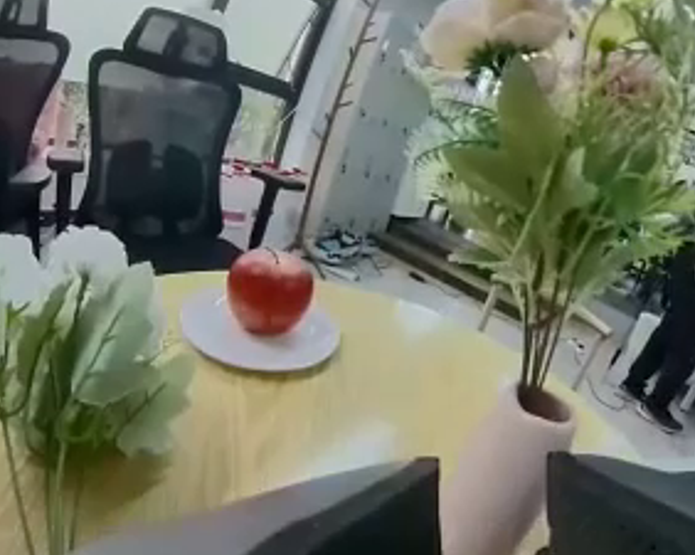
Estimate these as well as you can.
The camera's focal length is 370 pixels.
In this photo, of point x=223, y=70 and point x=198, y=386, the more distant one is point x=223, y=70.
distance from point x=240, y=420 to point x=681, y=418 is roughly 265.5 centimetres
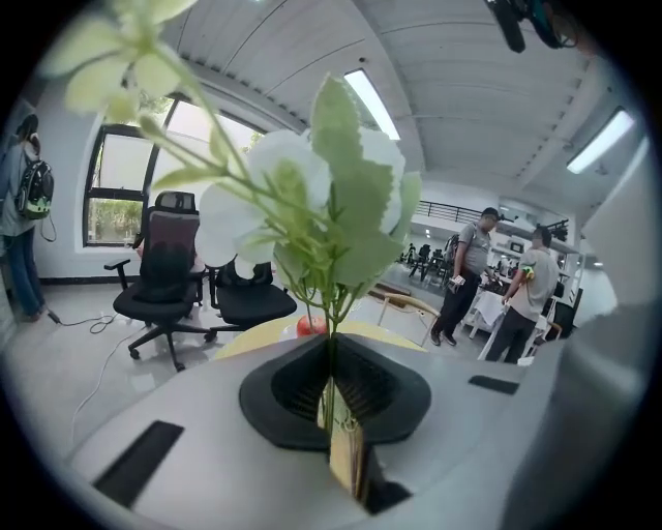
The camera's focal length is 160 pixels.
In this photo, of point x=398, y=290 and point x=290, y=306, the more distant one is point x=398, y=290.
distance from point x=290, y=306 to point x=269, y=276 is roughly 46.8 centimetres
